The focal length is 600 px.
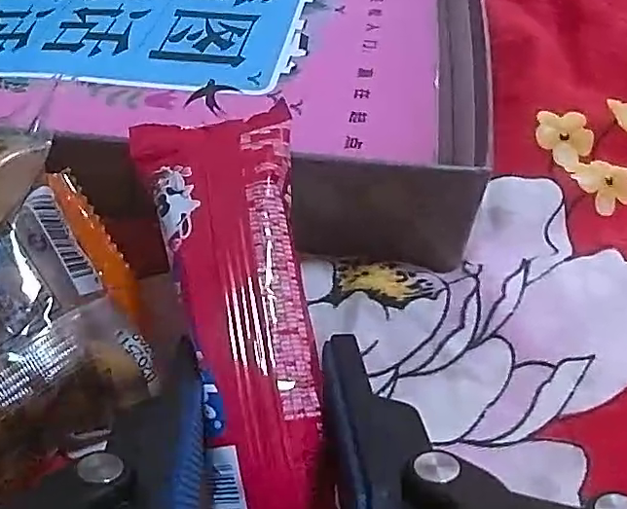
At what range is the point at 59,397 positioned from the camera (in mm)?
114

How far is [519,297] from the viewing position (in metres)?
0.147

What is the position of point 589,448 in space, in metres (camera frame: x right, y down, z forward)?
(0.064, 0.046, 0.124)

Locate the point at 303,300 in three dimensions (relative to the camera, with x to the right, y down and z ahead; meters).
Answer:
(-0.002, 0.009, 0.114)

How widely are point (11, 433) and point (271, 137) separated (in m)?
0.086

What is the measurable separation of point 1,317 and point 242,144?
0.210 feet

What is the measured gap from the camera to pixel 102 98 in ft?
0.661

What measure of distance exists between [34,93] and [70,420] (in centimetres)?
13.9

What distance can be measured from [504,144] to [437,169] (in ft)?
0.205

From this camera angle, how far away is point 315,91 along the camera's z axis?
0.662 ft

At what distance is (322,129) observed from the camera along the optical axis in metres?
0.189

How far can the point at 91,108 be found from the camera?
198 mm

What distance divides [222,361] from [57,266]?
4.4 cm

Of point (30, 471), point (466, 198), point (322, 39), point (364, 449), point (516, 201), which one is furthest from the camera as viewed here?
point (322, 39)

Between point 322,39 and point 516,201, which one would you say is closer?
point 516,201

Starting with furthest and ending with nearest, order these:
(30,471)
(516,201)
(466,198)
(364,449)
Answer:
1. (516,201)
2. (466,198)
3. (30,471)
4. (364,449)

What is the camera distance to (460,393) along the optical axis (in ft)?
0.444

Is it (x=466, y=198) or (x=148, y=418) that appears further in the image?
(x=466, y=198)

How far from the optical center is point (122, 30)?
227 millimetres

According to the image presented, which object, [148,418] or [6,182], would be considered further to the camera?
[6,182]

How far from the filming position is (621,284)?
0.149 metres

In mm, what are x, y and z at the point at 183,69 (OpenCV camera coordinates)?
(-48, -68, 211)

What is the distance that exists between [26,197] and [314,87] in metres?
0.113
